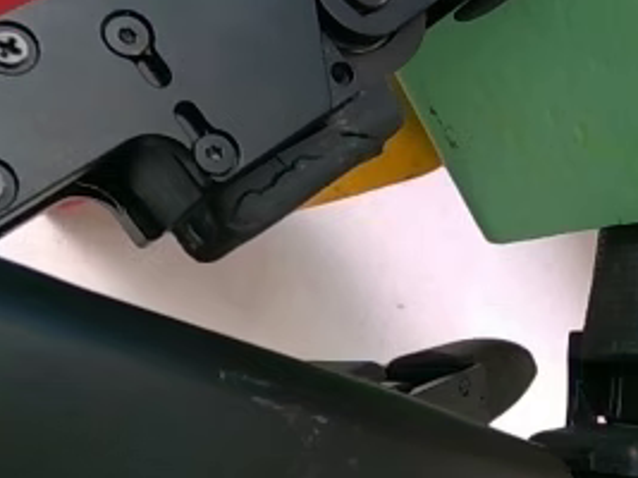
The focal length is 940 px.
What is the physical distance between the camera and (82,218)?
0.232m

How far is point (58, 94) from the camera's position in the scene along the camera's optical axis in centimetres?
7.7

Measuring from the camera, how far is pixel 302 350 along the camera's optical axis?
0.275 metres

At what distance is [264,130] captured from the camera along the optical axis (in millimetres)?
85

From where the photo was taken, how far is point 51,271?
8.93 inches

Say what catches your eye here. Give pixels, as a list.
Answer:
- green block (598, 63)

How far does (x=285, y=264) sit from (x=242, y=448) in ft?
0.678

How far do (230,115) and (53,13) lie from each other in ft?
0.052

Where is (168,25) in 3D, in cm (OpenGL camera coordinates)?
(-1.2, 1.8, -8.2)

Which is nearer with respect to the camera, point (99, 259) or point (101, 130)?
point (101, 130)

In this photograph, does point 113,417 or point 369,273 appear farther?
point 369,273

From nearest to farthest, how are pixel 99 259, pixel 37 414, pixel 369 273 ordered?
pixel 37 414 < pixel 99 259 < pixel 369 273

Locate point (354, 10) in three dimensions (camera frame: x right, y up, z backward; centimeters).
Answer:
(0.4, 2.2, -9.0)

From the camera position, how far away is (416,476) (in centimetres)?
7.9

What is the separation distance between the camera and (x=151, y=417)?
6.4cm

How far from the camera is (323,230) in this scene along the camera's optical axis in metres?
0.288

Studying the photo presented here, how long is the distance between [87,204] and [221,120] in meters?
0.156
